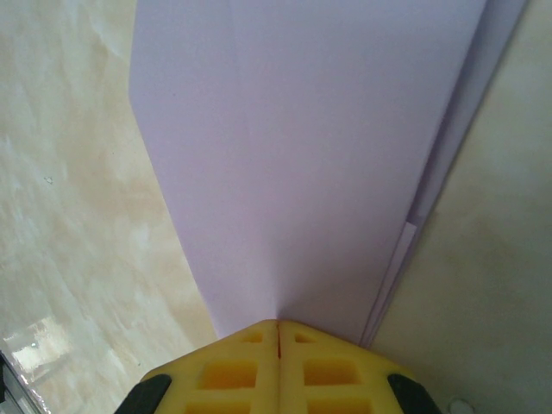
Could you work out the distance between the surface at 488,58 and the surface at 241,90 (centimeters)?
5.3 cm
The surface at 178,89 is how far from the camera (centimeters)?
9.8 cm
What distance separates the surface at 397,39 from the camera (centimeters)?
6.2 cm
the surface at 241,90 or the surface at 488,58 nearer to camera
the surface at 488,58
